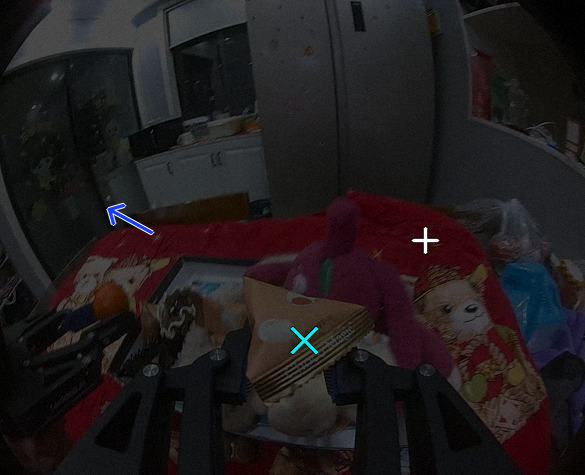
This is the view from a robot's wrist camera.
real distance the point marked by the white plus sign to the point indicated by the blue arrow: 218.0cm
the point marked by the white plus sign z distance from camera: 33.4cm
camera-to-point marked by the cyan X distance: 7.7cm
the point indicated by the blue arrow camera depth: 149.1cm
